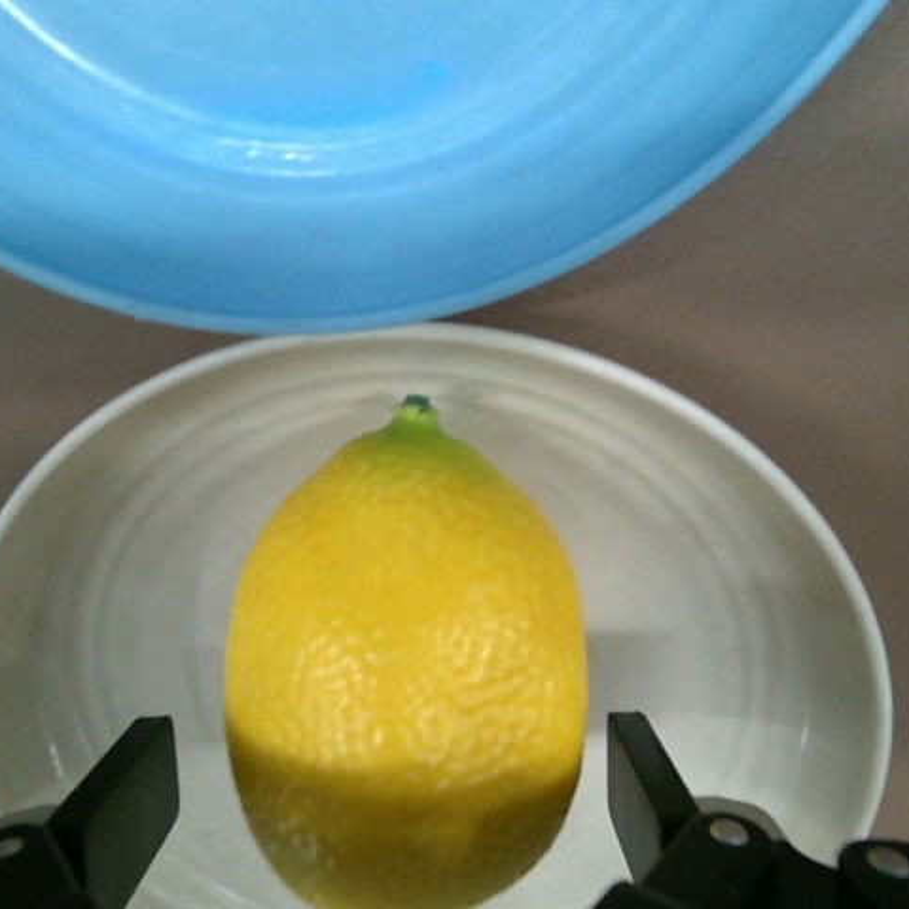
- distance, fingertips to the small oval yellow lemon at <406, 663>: 6.1 cm
